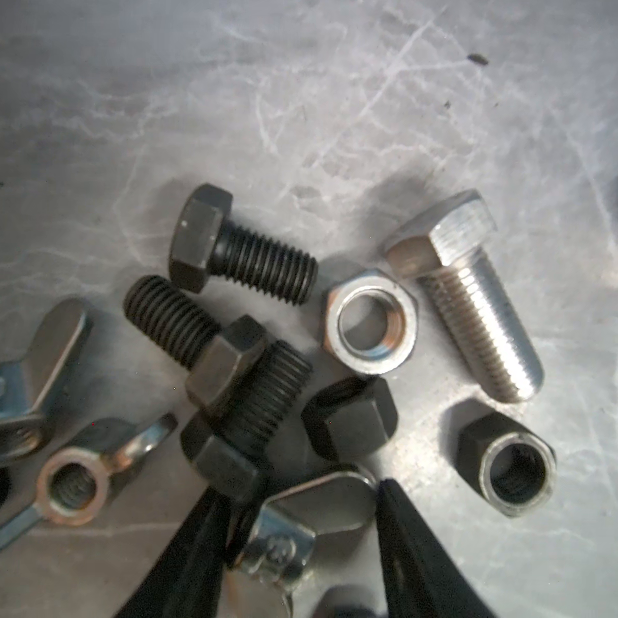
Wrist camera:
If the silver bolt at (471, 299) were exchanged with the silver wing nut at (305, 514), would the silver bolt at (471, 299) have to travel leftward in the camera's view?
yes
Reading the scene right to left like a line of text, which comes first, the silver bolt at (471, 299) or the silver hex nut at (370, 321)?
the silver bolt
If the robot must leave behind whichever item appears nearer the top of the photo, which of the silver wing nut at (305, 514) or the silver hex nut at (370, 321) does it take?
the silver wing nut
